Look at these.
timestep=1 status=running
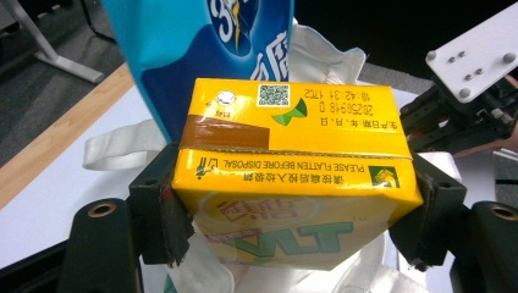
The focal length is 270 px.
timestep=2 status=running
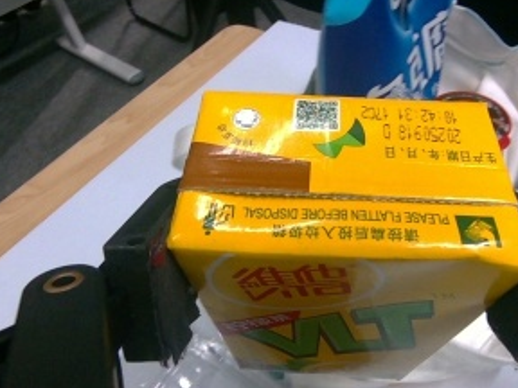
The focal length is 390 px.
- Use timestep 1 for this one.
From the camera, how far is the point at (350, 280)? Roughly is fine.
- The point at (350, 280) sits 20 centimetres from the camera.
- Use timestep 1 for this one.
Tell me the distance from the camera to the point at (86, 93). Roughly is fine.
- The camera is separated from the point at (86, 93) by 132 centimetres.
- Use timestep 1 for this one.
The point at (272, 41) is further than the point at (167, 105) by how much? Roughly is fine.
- Behind the point at (167, 105), at a greater camera distance, sits the point at (272, 41), by 8 centimetres.
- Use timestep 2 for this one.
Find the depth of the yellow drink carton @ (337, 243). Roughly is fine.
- As far as I can tell, the yellow drink carton @ (337, 243) is 7 centimetres from the camera.
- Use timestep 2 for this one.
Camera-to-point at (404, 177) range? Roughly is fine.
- From the lens, the point at (404, 177) is about 8 centimetres away.
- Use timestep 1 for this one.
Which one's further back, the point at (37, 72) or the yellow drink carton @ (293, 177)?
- Of the point at (37, 72) and the yellow drink carton @ (293, 177), the more distant from the viewpoint is the point at (37, 72).
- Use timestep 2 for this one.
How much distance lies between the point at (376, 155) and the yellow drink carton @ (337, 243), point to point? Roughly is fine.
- The 3D distance between the point at (376, 155) and the yellow drink carton @ (337, 243) comes to 2 centimetres.
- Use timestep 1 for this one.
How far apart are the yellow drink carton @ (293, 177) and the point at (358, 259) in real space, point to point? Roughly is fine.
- distance from the yellow drink carton @ (293, 177) to the point at (358, 259) is roughly 19 centimetres
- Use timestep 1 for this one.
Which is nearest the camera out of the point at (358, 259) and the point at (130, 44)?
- From the camera's viewpoint, the closer of the point at (358, 259) and the point at (130, 44) is the point at (130, 44).
